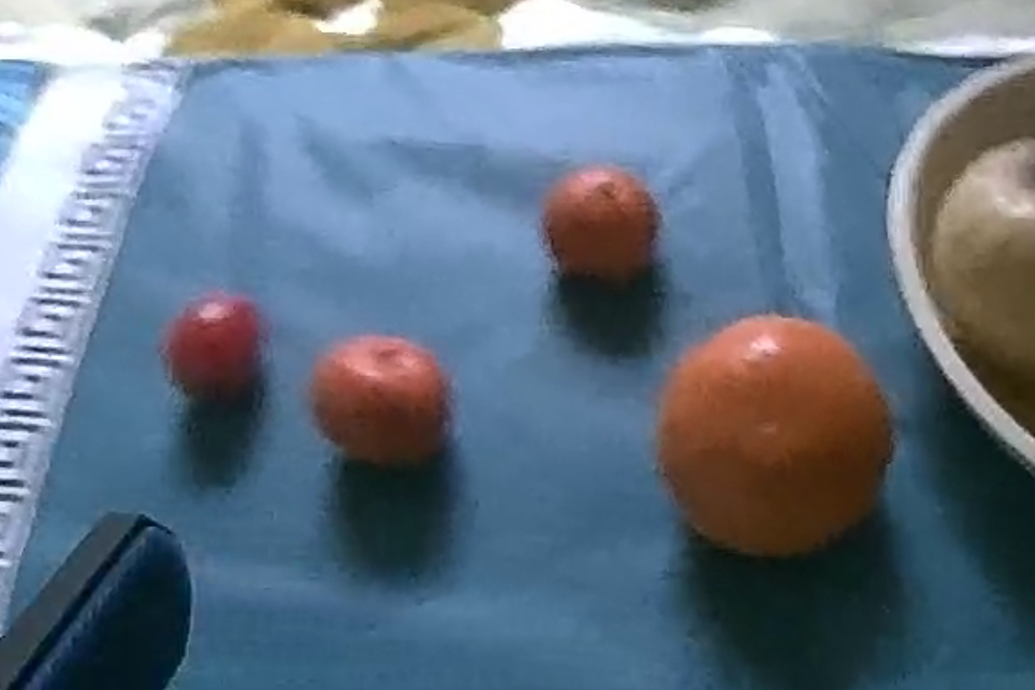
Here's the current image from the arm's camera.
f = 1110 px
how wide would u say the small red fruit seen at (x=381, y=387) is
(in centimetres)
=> Probably around 3.8 cm.
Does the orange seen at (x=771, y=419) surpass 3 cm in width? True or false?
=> True.
